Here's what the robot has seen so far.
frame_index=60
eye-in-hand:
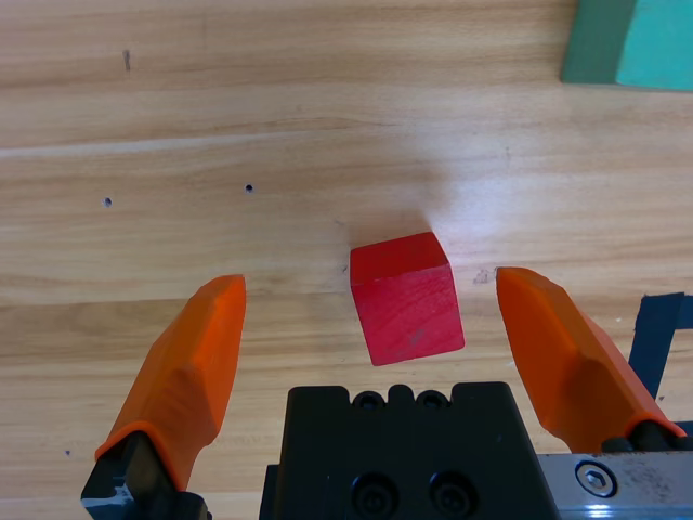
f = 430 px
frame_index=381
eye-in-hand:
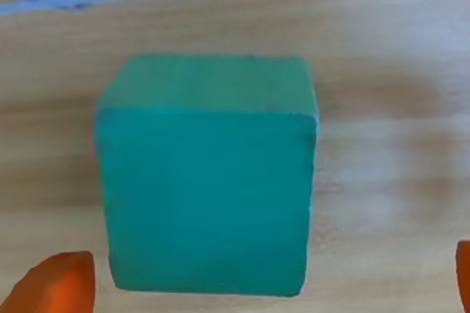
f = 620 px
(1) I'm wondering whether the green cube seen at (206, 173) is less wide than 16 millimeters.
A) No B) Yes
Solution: A)
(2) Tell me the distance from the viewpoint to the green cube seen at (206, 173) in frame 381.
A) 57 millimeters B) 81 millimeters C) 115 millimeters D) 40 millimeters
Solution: C)
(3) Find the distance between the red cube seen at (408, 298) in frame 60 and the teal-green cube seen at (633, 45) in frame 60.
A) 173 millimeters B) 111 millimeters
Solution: B)
